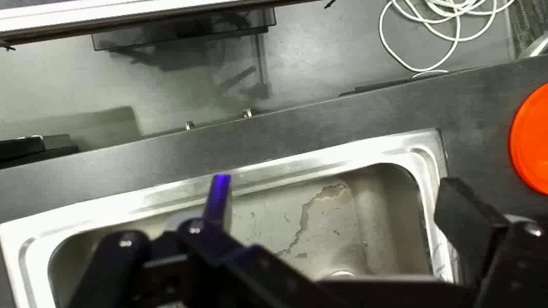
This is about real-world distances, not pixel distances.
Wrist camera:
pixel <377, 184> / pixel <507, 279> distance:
52.0 cm
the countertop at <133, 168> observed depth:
44.2 cm
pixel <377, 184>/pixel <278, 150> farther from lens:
pixel <377, 184>
